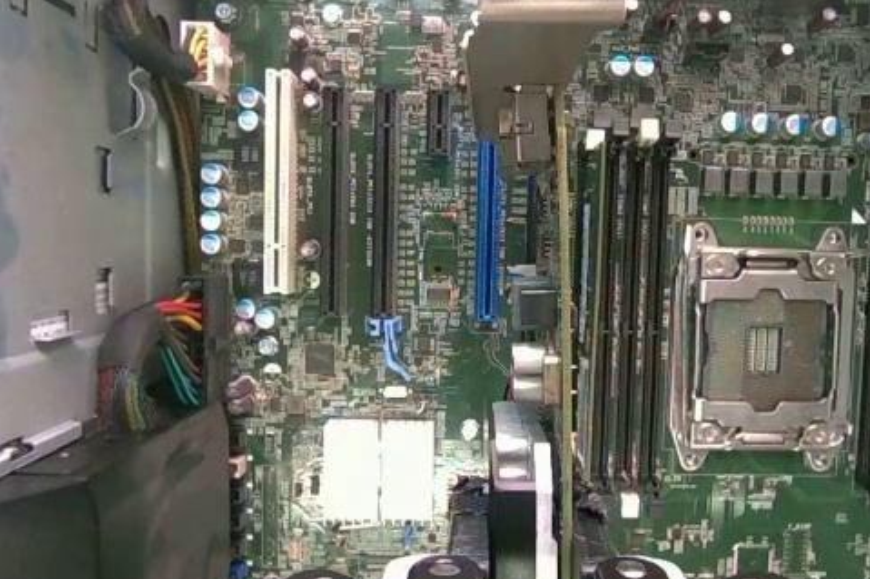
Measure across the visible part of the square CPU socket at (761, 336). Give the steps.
Actual span ~ 8.3 cm
Opposite edges: (758, 449), (765, 250)
Apparent span = sqrt((765 - 758)**2 + (449 - 250)**2) = 199 px
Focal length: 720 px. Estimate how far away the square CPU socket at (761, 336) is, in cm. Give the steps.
Depth = focal length * actual span / apparent span = 720 * 8.3 / 199 = 30.0 cm
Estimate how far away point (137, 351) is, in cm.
22.3
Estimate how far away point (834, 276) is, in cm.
29.5
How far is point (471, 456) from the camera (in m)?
0.295
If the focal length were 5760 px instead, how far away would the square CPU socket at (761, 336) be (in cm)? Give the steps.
Depth = focal length * actual span / apparent span = 5760 * 8.3 / 199 = 240.2 cm
